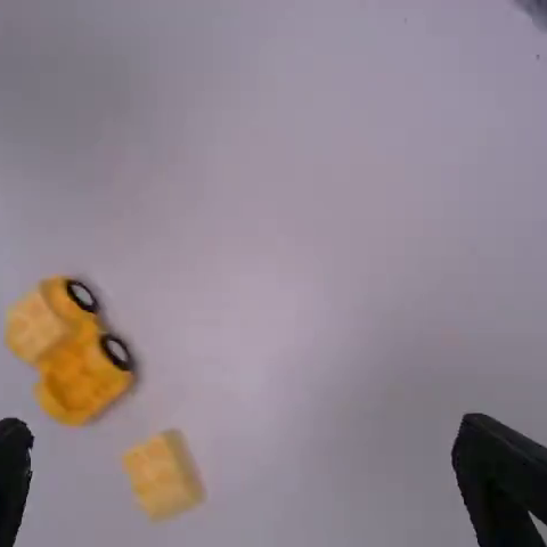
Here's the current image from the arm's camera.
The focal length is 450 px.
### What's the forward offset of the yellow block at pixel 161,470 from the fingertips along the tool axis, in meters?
0.123

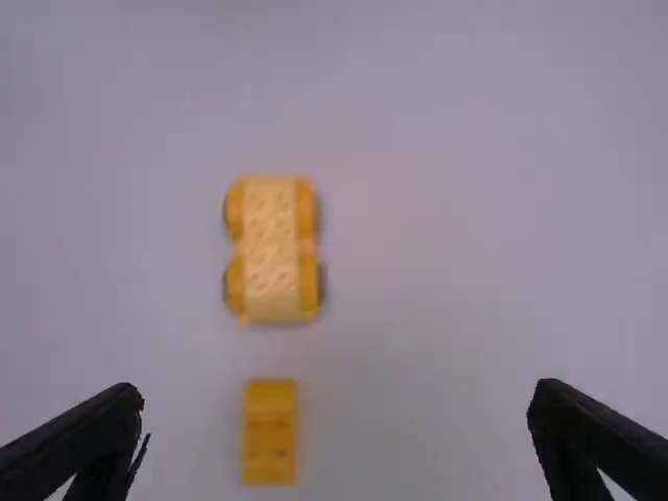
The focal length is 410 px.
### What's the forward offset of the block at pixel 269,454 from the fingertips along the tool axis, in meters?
0.089

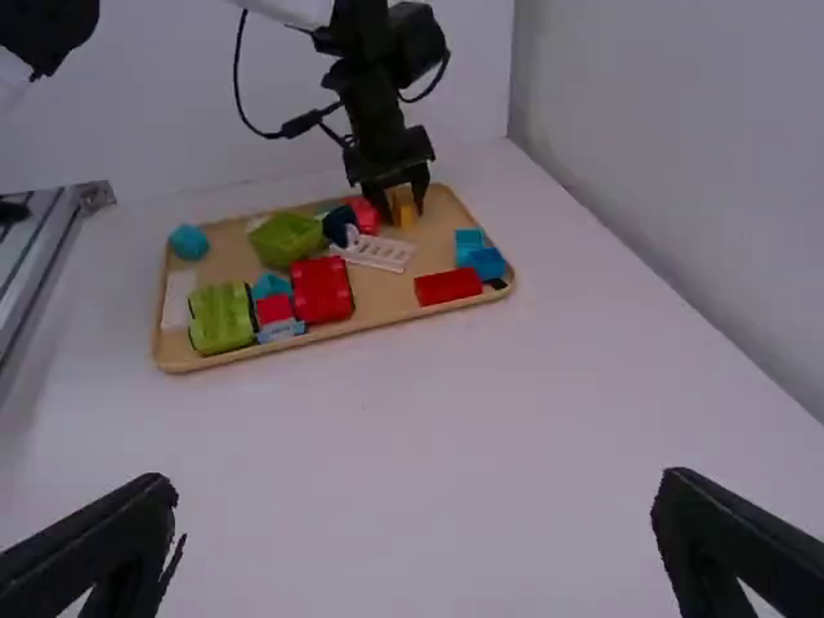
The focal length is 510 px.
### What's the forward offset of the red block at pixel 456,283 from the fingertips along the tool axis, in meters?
0.414

